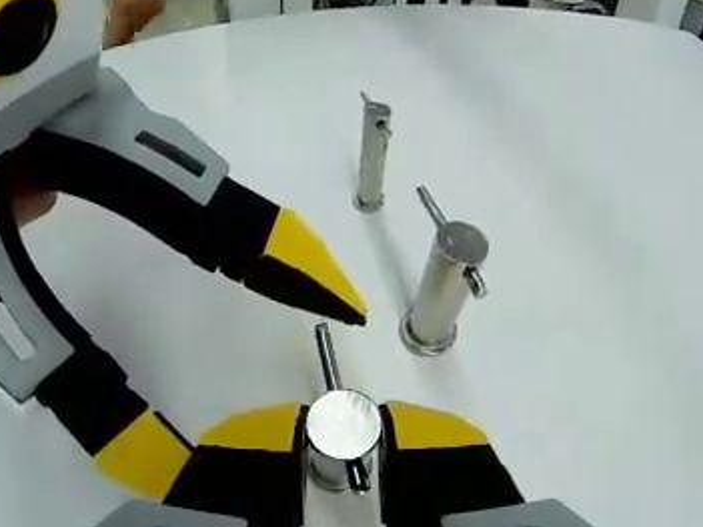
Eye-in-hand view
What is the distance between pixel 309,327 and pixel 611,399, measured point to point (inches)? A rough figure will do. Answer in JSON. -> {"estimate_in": 6}
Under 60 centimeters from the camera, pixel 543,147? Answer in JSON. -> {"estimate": true}
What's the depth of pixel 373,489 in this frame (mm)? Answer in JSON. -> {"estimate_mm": 150}
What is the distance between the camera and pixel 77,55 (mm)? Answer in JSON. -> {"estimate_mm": 89}
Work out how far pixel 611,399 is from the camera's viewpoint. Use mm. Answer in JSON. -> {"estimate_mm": 171}
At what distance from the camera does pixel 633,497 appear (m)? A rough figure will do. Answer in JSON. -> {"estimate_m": 0.14}
